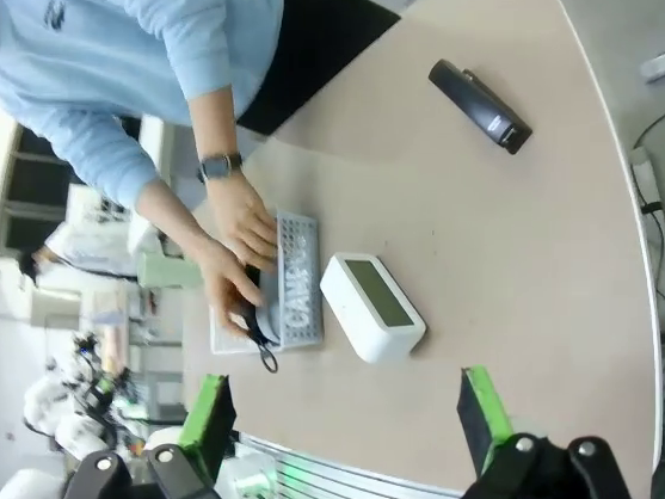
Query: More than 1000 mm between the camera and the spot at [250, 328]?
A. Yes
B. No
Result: B. No
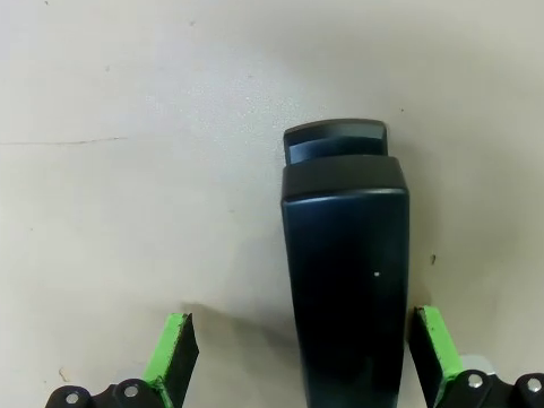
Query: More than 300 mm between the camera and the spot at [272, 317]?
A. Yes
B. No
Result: B. No
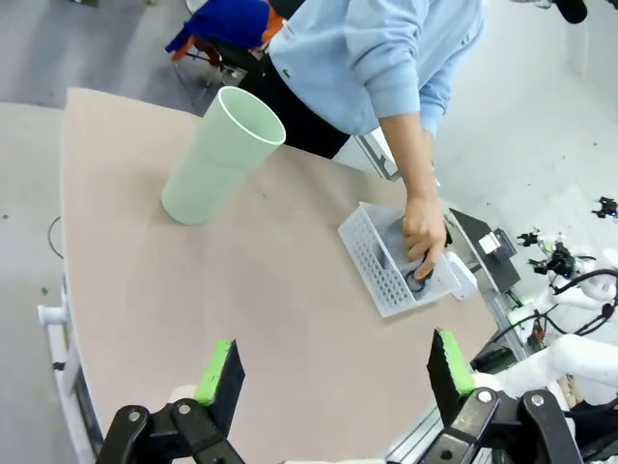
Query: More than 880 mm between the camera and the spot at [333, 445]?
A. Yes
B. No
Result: B. No
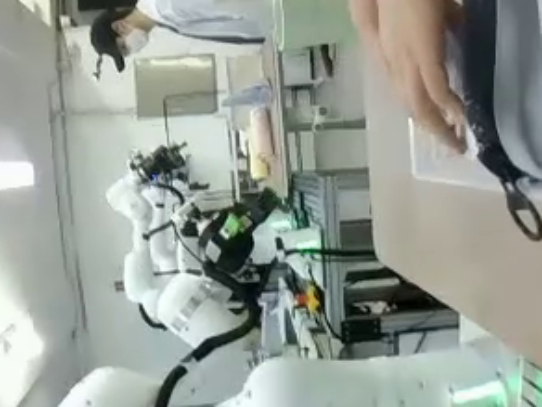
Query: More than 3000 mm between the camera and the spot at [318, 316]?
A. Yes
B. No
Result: B. No
